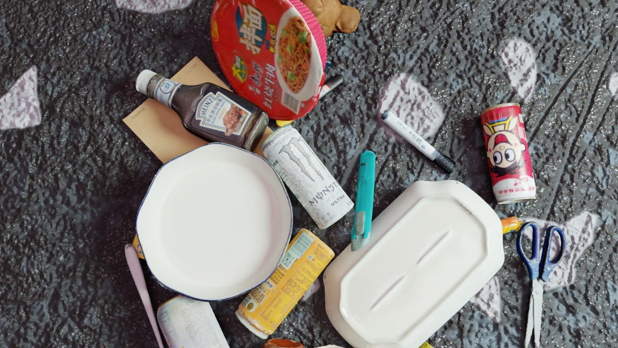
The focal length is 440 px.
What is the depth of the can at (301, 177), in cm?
61.4
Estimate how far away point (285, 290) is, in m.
0.566
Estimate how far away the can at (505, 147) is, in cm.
61.5
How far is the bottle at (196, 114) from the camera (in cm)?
64.1
